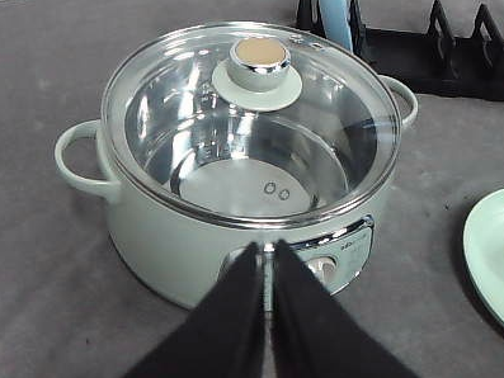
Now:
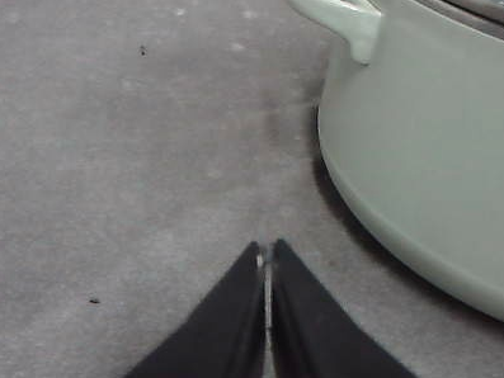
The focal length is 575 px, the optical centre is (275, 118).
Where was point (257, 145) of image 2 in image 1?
[69, 223]
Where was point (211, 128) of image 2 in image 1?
[33, 217]
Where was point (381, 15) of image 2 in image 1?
[119, 183]
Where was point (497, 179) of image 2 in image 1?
[192, 267]
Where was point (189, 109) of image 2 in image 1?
[13, 204]
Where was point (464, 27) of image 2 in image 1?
[158, 204]
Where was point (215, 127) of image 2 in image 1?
[36, 215]
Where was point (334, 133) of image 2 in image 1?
[114, 229]
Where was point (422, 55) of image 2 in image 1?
[143, 211]
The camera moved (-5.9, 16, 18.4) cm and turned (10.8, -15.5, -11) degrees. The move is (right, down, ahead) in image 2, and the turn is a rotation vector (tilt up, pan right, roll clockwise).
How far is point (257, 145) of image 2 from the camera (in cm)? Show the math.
Match in image 1: (69, 223)
Lens distortion: small
Corrected for the turn = (69, 223) rotated by (-10.8, 15.5, 11) degrees = (201, 303)
Disparity in y = 303 - 145 = 158 px
Pixels from centre = 303 - 118 = 185 px
Depth = (focal length × move down - pixels from centre × move ahead) / disparity = (575 × 16 - 185 × 18.4) / 158 = (9200 - 3404) / 158 = 5796 / 158 = 36.7 cm
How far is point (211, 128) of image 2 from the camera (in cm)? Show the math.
Match in image 1: (33, 217)
Lens distortion: small
Corrected for the turn = (33, 217) rotated by (-10.8, 15.5, 11) degrees = (171, 288)
Disparity in y = 288 - 128 = 160 px
Pixels from centre = 288 - 118 = 170 px
Depth = (focal length × move down - pixels from centre × move ahead) / disparity = (575 × 16 - 170 × 18.4) / 160 = (9200 - 3128) / 160 = 6072 / 160 = 38.0 cm
